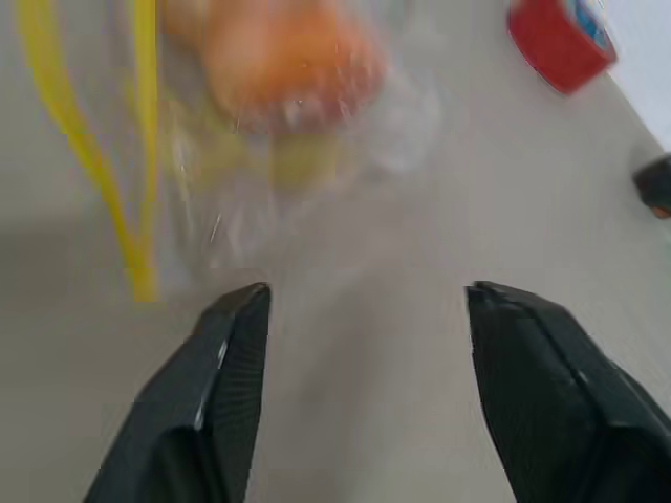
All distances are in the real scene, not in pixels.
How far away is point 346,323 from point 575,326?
84 mm

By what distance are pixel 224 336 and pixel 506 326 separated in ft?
0.165

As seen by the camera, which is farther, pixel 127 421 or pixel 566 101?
pixel 566 101

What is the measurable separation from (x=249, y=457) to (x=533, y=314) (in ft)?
0.184

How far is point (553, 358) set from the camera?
64 mm

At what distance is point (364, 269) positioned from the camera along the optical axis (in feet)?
0.531

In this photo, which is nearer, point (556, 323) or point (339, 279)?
point (556, 323)

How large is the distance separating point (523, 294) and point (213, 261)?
0.085 m

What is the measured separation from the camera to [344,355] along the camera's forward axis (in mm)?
134

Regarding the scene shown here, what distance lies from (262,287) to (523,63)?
16.35 inches

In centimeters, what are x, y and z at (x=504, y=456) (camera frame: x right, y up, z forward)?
(3.2, -3.9, 7.6)

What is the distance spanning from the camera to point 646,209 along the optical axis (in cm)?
42.0

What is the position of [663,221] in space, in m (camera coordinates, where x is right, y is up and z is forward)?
(0.352, 0.030, 0.430)

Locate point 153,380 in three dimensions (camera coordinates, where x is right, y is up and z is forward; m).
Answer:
(-0.027, -0.020, 0.061)

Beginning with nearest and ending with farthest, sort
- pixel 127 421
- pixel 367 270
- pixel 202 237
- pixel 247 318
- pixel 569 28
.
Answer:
pixel 127 421 → pixel 247 318 → pixel 202 237 → pixel 367 270 → pixel 569 28

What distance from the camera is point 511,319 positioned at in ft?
0.242

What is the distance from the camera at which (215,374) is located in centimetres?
6.2

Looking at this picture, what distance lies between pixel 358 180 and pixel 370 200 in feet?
0.034

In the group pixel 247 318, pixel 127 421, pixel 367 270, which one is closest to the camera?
pixel 127 421

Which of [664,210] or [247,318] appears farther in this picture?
[664,210]

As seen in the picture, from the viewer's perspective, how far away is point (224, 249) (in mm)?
128

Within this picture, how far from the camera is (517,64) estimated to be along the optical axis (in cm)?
38.9

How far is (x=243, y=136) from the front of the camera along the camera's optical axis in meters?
0.152
